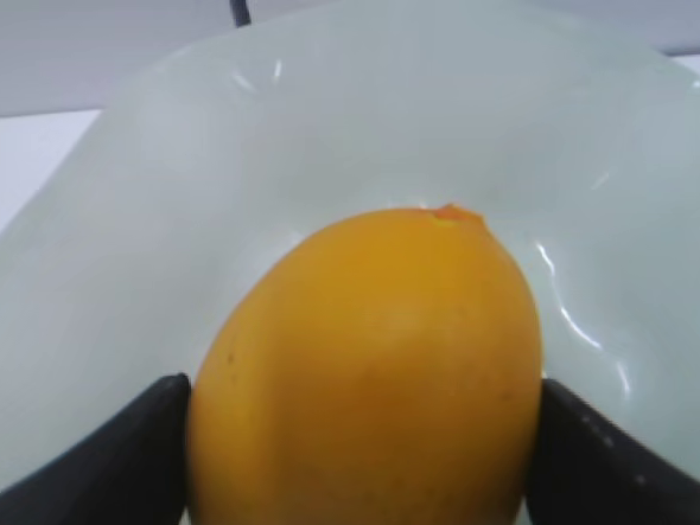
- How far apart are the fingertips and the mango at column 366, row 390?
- 1.6in
